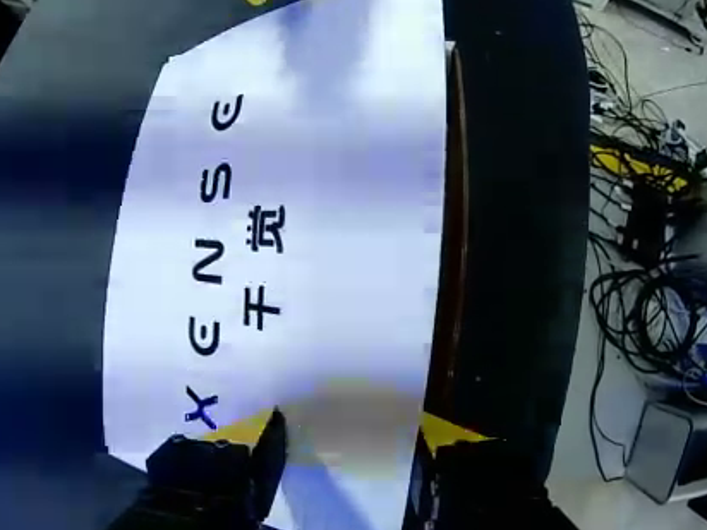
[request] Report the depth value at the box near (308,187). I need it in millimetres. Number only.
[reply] 102
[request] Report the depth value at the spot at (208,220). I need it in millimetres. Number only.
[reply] 117
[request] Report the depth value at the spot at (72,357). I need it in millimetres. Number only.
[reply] 176
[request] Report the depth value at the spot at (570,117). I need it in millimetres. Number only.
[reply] 157
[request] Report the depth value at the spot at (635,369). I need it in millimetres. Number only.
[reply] 690
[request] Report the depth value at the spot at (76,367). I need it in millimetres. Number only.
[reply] 175
